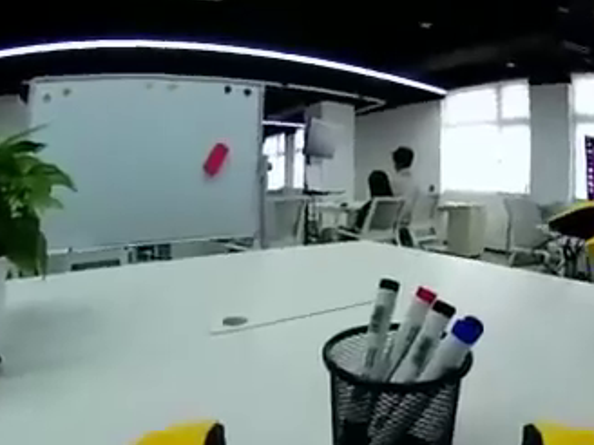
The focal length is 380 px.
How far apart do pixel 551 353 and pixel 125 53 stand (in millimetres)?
5025

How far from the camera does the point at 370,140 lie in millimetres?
7006

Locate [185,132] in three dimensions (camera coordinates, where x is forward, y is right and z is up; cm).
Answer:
(136.6, -42.4, 33.8)

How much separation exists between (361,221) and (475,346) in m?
3.025

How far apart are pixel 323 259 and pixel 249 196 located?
56.9 centimetres

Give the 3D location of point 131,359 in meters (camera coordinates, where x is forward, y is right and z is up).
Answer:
(0.434, -0.219, -0.166)

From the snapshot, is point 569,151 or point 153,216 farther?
point 569,151

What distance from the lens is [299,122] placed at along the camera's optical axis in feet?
21.730

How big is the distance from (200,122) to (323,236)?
2642 mm

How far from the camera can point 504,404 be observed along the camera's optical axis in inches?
11.47

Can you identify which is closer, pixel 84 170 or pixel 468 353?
pixel 468 353

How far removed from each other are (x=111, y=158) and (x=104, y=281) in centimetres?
58.4

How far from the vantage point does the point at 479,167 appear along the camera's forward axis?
212.81 inches

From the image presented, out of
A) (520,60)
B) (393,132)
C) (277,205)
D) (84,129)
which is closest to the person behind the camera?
(84,129)

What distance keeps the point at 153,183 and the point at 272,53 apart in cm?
348.3

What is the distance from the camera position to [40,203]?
498 millimetres

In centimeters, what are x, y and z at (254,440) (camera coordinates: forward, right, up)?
(27.9, -4.2, -17.9)

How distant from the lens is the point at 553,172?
4.404 m

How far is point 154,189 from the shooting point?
1.332 metres

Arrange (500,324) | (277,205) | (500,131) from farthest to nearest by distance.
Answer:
(500,131) > (277,205) > (500,324)

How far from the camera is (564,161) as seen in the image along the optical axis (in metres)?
4.268

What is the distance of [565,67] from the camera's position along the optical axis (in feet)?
13.017
